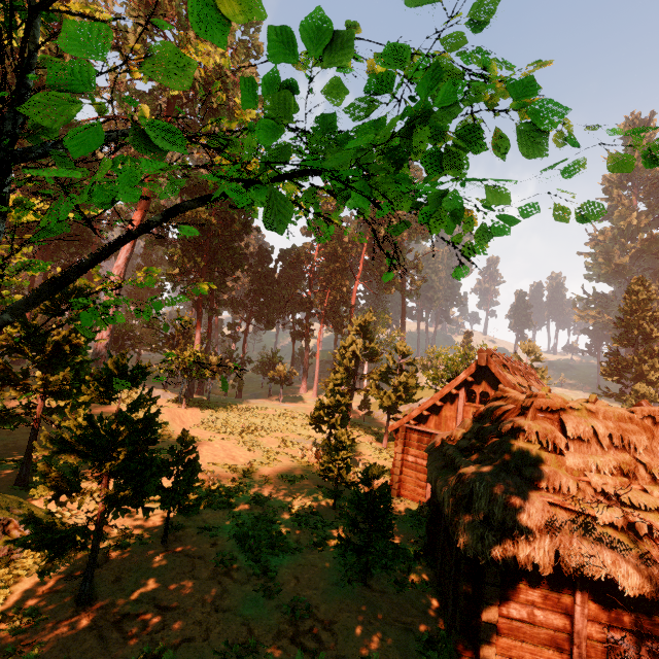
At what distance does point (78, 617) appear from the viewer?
786 centimetres

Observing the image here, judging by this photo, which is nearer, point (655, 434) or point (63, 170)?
point (63, 170)

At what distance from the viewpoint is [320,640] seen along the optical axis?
822 cm

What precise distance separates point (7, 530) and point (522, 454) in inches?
566

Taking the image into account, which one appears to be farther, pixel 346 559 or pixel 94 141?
pixel 346 559

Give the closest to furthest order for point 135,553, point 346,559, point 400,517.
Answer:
1. point 135,553
2. point 346,559
3. point 400,517

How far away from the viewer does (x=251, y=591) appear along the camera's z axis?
955 cm

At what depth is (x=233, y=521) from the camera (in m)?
13.1

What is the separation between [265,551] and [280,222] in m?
12.5

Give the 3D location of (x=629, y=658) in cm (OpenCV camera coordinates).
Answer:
(580, 635, 636)

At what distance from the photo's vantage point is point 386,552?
40.3ft

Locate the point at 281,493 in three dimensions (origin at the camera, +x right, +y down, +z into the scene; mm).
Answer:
(-2404, 8248, 16547)

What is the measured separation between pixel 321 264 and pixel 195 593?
161 ft

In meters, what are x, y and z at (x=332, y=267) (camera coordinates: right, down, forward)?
(0.42, -10.28, 54.38)

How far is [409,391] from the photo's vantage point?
26.5m

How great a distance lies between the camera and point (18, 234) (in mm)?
33719

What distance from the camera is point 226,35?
1.40m

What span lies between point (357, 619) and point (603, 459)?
7.43 meters

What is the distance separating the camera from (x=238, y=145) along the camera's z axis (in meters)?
4.98

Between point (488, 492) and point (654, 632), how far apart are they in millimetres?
3776

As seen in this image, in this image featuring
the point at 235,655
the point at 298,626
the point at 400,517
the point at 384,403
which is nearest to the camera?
the point at 235,655

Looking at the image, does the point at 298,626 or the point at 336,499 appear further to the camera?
the point at 336,499

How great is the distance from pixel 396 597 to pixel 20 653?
9068 mm
